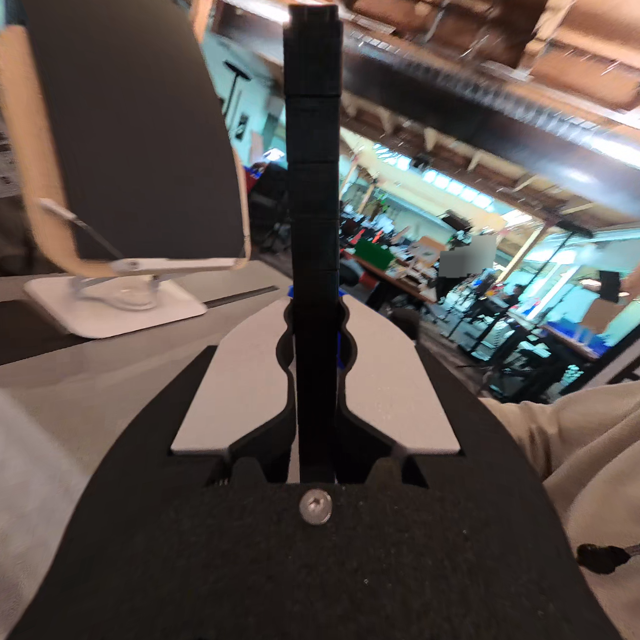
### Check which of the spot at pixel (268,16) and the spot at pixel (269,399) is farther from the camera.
The spot at pixel (268,16).

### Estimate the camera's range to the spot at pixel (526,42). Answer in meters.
2.97 meters.

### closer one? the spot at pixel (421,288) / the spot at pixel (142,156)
The spot at pixel (142,156).

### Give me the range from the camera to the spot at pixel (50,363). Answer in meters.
0.32 meters.

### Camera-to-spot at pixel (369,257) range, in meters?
1.94 meters.

